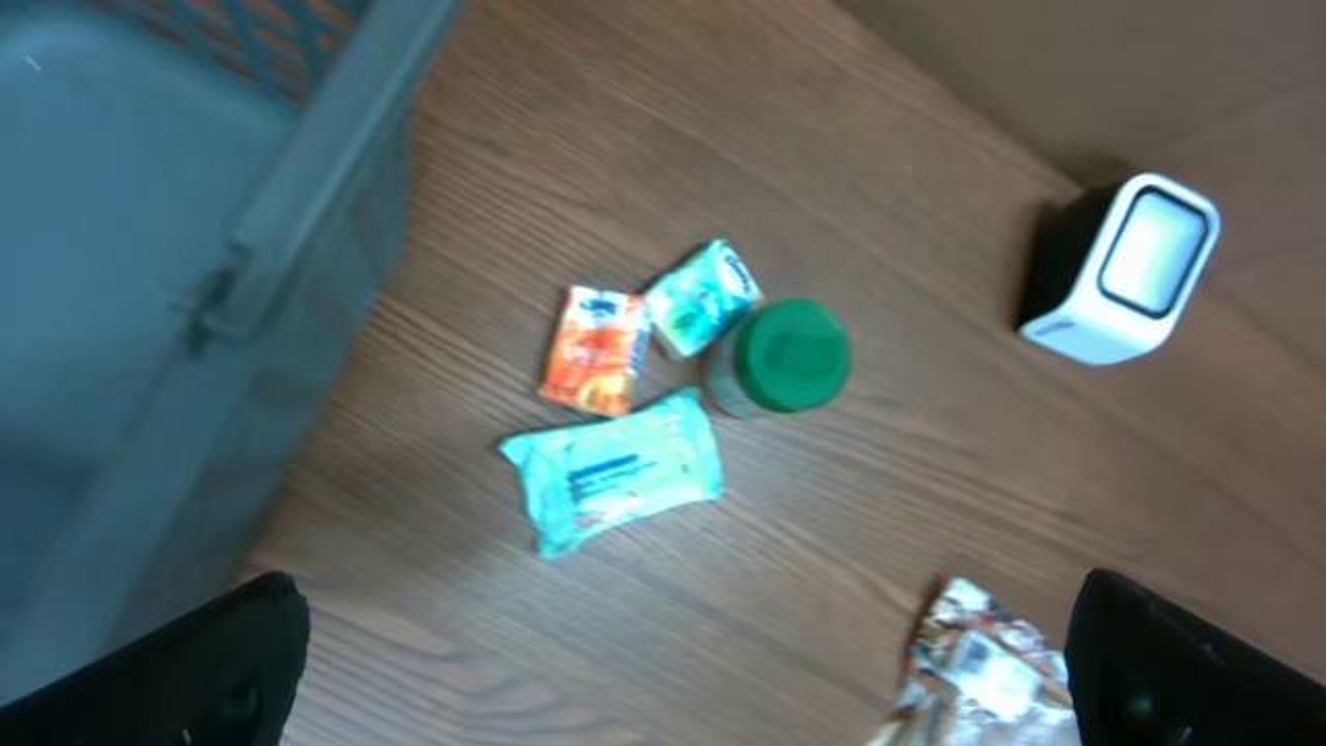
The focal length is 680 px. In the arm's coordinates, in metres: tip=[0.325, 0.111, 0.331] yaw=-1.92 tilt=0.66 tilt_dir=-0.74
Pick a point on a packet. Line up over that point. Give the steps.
Packet: pixel (614, 469)
Spot straight below the gripper: (509, 501)
Gap right in the picture ≈ 0.062 m
Gap up in the picture ≈ 0.020 m
Picture right, in the arm's axes = (cos(yaw), sin(yaw)) = (cos(-1.92), sin(-1.92)) = (-0.342, -0.940)
Picture up, in the arm's axes = (-sin(yaw), cos(yaw)) = (0.940, -0.342)
Move = gap right × picture right + gap up × picture up = 0.062 × (-0.342, -0.940) + 0.020 × (0.940, -0.342) = (-0.002, -0.065) m
Goal = tip + move = (0.325, 0.111) + (-0.002, -0.065) = (0.323, 0.046) m
Length of the move = √((-0.002)² + (-0.065)²) = 0.065 m
Lined up before moving (within 0.02 m)? 0.065 ≥ 0.02, so no
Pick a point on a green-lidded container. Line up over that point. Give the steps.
Green-lidded container: pixel (780, 361)
Spot straight below the gripper: (509, 501)
Gap right in the picture ≈ 0.141 m
Gap up in the picture ≈ 0.081 m
Picture right, in the arm's axes = (cos(yaw), sin(yaw)) = (cos(-1.92), sin(-1.92)) = (-0.342, -0.940)
Picture up, in the arm's axes = (-sin(yaw), cos(yaw)) = (0.940, -0.342)
Move = gap right × picture right + gap up × picture up = 0.141 × (-0.342, -0.940) + 0.081 × (0.940, -0.342) = (0.028, -0.160) m
Goal = tip + move = (0.325, 0.111) + (0.028, -0.160) = (0.353, -0.049) m
Length of the move = √(0.028² + (-0.160)²) = 0.162 m
Lined up before moving (within 0.02 m)? 0.162 ≥ 0.02, so no
